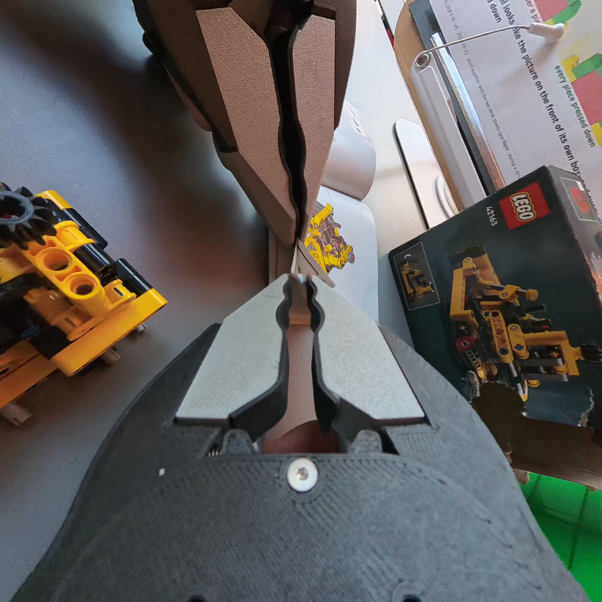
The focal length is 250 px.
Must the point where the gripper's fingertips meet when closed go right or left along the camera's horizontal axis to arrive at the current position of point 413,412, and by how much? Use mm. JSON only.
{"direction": "right", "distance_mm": 30}

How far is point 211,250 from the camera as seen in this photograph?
152 mm

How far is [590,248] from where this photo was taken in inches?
5.20

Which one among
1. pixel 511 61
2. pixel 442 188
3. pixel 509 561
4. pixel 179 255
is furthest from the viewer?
pixel 442 188

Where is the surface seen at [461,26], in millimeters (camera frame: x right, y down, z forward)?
(133, -229, 210)

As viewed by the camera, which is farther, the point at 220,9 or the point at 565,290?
the point at 565,290

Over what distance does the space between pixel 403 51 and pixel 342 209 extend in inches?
6.63

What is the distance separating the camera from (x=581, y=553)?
13.3 centimetres

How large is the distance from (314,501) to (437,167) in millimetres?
414

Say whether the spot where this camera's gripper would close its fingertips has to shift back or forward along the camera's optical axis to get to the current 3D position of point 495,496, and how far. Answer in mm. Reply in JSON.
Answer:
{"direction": "back", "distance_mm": 102}

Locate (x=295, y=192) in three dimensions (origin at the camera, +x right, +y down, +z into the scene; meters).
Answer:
(-0.003, -0.060, 0.139)

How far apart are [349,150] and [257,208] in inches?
4.91

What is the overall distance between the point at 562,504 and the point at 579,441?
2.14 inches

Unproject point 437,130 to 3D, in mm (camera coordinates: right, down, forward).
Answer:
(118, -147, 218)

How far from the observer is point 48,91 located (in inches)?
4.99

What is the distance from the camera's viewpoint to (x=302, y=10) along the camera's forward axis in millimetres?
105

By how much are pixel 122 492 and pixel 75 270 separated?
5.4 cm

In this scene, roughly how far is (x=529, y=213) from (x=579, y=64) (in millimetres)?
149

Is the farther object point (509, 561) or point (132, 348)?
point (132, 348)

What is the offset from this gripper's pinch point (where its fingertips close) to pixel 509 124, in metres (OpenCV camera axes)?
(0.171, -0.130, 0.053)

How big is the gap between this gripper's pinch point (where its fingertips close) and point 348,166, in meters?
0.117

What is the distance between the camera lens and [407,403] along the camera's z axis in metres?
0.068

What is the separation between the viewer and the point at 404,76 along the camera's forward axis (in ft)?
0.771

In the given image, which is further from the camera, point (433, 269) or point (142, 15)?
point (433, 269)

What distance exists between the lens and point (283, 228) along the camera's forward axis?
14.1 cm

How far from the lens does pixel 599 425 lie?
12.7cm

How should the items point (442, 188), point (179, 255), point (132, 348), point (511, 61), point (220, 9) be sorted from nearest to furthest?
point (220, 9), point (132, 348), point (179, 255), point (511, 61), point (442, 188)
